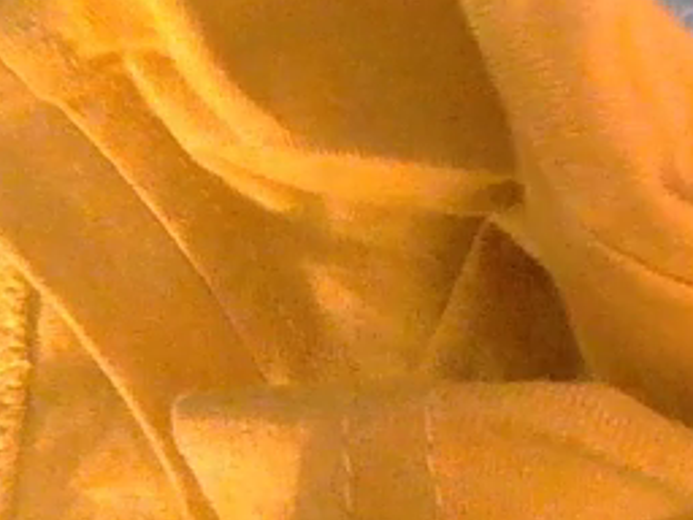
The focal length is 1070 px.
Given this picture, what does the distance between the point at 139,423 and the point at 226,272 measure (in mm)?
23

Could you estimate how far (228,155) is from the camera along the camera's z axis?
0.12 metres

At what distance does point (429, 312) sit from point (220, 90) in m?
0.04

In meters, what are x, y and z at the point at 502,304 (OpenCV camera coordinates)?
(0.020, 0.006, 0.135)

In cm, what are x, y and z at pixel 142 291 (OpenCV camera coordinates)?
(-2.4, 0.4, 12.9)

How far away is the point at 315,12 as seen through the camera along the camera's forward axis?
0.12 meters

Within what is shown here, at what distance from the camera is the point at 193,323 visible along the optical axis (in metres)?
0.13

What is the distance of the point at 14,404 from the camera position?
0.13 meters

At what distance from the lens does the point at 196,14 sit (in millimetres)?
120

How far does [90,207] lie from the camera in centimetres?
12.6

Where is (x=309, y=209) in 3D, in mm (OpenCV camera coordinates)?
(-4, -6, 132)

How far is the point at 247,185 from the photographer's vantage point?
130 millimetres

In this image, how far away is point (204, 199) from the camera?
130mm

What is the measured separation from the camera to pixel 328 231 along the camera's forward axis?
133 mm
